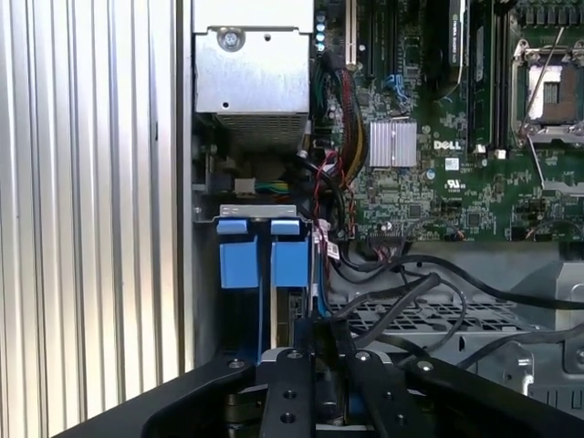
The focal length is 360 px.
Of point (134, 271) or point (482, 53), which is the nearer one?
point (482, 53)

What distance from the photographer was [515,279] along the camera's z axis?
0.364 metres

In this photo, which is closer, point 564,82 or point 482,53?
point 482,53

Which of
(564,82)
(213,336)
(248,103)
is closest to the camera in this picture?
(248,103)

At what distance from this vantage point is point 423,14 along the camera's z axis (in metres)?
0.337

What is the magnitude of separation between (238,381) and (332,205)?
8.82 inches

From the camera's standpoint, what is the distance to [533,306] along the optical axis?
0.286 metres

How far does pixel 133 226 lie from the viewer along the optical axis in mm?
363

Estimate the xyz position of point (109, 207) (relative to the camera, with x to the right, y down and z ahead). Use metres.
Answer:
(-0.183, -0.016, 0.360)

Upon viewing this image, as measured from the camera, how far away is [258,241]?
217 millimetres

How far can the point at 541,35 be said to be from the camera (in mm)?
343

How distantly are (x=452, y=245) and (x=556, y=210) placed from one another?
10.5 centimetres

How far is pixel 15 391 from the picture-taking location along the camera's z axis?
361 mm

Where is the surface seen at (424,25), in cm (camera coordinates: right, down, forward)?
(12.5, -18.7, 33.6)

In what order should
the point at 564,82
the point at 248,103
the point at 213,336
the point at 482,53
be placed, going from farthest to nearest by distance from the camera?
the point at 564,82 > the point at 482,53 > the point at 213,336 > the point at 248,103

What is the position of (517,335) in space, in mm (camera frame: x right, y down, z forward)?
(152, 75, 239)

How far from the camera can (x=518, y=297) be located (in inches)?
11.71

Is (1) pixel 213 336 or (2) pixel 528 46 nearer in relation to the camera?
(1) pixel 213 336

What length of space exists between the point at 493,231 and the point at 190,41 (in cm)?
31.7

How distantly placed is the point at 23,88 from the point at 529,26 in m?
0.497

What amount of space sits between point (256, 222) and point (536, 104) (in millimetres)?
308

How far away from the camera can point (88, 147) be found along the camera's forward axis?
358mm

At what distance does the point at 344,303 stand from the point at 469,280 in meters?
0.123
